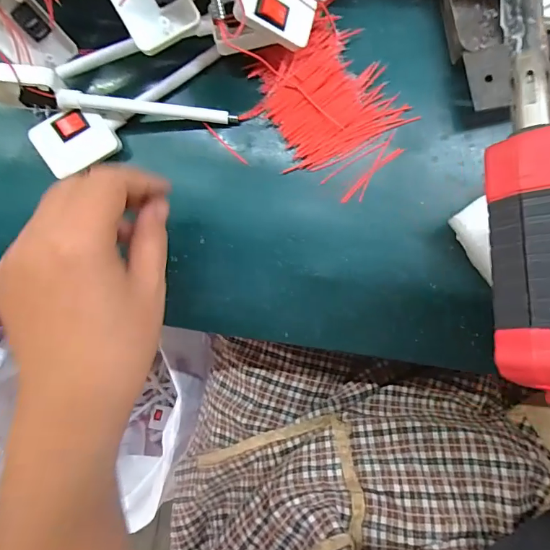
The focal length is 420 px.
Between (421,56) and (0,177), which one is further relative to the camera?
(0,177)

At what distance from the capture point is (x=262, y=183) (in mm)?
277

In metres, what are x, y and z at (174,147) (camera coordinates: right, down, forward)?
(-0.069, -0.089, 0.286)

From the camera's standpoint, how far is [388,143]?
10.45 inches

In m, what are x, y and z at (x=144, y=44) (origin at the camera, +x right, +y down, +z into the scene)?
(-0.069, -0.123, 0.218)

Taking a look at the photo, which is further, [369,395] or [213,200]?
[369,395]

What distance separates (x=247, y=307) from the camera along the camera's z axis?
0.275 m

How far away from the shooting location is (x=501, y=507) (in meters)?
0.277

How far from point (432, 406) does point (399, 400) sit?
27 mm

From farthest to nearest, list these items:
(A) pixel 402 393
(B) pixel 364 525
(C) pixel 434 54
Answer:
(A) pixel 402 393 > (B) pixel 364 525 > (C) pixel 434 54

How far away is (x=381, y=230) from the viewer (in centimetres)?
26.5

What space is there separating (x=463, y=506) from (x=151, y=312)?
24.3 cm

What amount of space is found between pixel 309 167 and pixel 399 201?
0.063 meters

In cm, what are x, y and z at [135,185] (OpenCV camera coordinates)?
(-7.2, -4.7, 21.7)

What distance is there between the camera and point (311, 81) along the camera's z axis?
26.1 cm

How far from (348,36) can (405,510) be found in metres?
0.319

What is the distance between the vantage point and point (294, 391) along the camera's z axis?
354 mm

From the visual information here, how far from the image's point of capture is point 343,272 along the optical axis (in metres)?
0.272

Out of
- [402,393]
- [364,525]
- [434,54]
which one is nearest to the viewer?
[434,54]

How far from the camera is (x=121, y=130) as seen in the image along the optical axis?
287mm

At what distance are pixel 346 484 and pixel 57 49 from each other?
0.355m

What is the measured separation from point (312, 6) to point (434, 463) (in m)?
0.317

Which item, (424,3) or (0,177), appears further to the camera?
(0,177)
